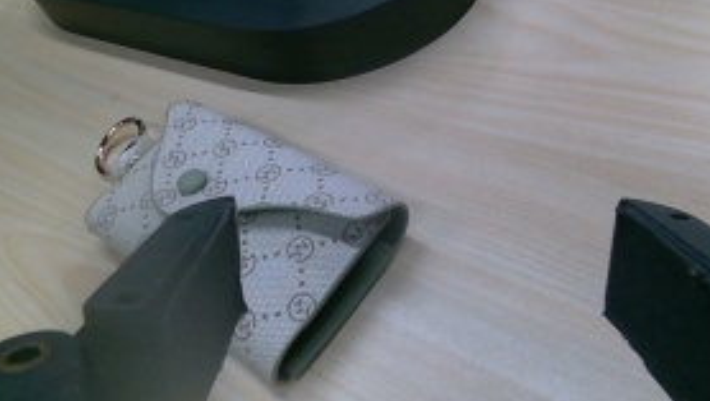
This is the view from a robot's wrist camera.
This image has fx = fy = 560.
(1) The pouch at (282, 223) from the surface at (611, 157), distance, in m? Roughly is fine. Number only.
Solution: 0.11
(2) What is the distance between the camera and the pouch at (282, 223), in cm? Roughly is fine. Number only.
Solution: 17
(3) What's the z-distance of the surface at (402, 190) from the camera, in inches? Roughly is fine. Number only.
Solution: 8
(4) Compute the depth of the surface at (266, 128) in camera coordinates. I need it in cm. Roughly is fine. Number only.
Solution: 23
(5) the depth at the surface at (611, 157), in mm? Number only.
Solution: 183
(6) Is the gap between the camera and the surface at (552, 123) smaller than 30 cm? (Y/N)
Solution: Y
